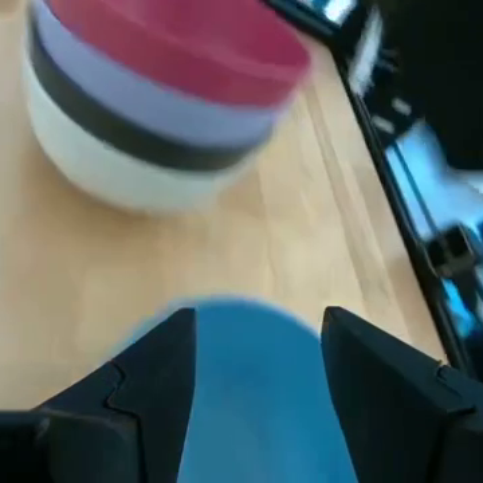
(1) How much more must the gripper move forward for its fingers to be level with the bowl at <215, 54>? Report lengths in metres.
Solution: 0.104 metres.
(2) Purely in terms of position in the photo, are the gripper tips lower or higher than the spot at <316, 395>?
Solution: Higher.
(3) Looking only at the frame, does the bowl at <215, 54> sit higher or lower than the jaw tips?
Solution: Higher.
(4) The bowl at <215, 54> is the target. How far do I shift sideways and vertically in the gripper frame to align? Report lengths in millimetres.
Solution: Left: 10 millimetres and up: 69 millimetres.
